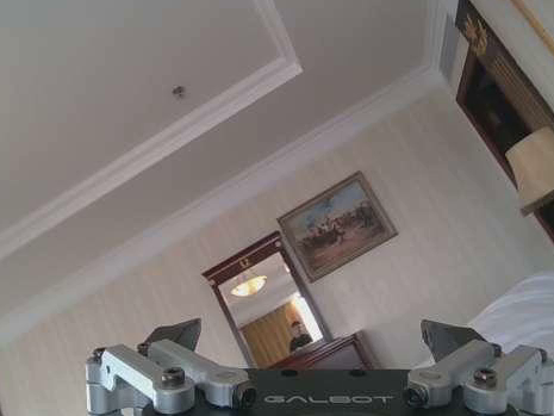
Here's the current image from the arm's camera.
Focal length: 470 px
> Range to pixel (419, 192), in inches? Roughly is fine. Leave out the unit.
146
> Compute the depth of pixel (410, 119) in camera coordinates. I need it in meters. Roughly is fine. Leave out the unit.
3.86
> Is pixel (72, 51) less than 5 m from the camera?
Yes.
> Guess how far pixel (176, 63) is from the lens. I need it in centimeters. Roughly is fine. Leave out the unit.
266
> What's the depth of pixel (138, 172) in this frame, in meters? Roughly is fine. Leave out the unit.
3.23
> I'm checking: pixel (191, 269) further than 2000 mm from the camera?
Yes.
